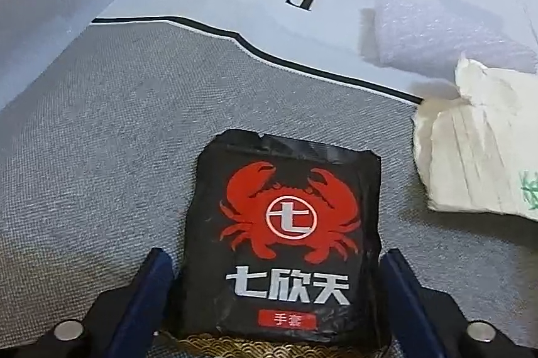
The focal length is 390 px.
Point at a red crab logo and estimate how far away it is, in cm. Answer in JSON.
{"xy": [317, 216], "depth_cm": 12.6}
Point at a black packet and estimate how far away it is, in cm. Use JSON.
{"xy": [278, 278], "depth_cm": 11.0}
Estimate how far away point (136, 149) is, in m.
0.145
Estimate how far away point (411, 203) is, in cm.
14.0
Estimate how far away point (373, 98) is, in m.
0.173
